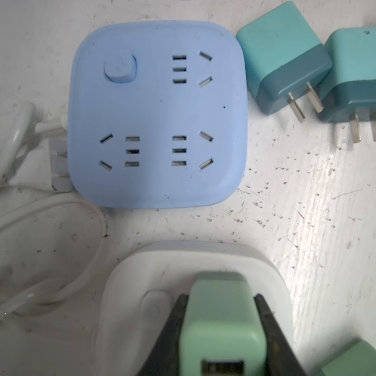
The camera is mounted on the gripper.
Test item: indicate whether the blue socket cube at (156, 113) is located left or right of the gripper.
left
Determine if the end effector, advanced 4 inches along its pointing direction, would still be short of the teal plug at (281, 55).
no
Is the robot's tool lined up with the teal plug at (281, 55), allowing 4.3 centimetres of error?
no
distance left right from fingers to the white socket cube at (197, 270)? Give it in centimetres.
left: 1.0
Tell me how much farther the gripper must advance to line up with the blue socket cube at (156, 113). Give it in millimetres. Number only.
56
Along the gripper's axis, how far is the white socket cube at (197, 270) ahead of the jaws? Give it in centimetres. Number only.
1.5
